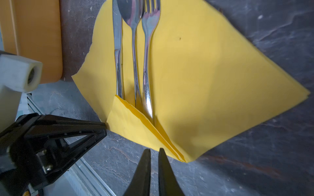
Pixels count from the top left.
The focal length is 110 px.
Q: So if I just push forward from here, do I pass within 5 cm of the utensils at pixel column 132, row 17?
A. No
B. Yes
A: A
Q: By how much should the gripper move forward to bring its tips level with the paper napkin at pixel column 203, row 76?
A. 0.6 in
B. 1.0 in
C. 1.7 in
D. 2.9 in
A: B
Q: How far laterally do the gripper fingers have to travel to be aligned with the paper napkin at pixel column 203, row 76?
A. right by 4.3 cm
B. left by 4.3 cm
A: A
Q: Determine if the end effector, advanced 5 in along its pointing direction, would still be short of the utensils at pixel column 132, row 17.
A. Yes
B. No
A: B
